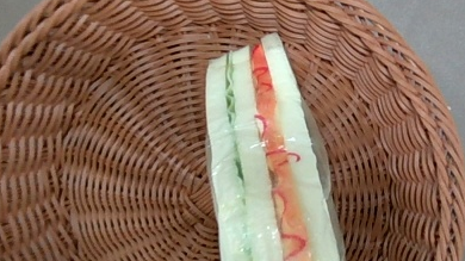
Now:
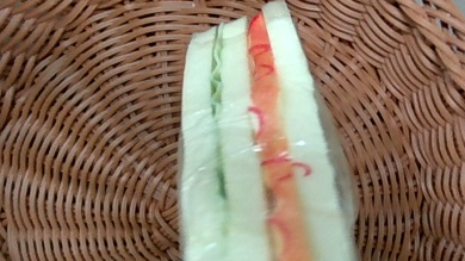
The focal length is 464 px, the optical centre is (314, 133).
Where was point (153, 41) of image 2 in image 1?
[179, 65]
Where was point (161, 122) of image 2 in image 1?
[187, 126]
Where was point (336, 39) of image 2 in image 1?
[319, 59]
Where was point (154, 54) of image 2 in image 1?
[180, 75]
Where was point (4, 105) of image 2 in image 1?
[66, 117]
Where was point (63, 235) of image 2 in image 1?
[114, 216]
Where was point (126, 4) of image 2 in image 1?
[158, 37]
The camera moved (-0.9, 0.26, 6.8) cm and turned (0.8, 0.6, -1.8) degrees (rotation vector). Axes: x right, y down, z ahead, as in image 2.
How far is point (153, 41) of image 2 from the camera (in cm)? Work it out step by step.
Same point in image 1: (179, 65)
Lens distortion: small
With the camera's turn undone = (179, 65) rotated by (-0.8, -0.6, 1.8) degrees = (176, 67)
Shift in y = 67 - 41 = 26 px
Pixels from centre = 67 - 133 = -66 px
Depth = (focal length * move down - pixels from centre * move ahead) / shift = (464 * 0.26 - (-66) * 6.8) / 26 = (120.64 - (-448.8)) / 26 = 569.44 / 26 = 21.9 cm
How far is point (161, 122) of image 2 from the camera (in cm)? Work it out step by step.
Same point in image 1: (187, 126)
Lens distortion: small
With the camera's turn undone = (187, 126) rotated by (-0.8, -0.6, 1.8) degrees = (182, 128)
Shift in x = 182 - 161 = 21 px
Pixels from centre = 182 - 314 = -132 px
Depth = (focal length * move right - pixels from centre * move ahead) / shift = (464 * (-0.9) - (-132) * 6.8) / 21 = (-417.6 - (-897.6)) / 21 = 480 / 21 = 22.9 cm
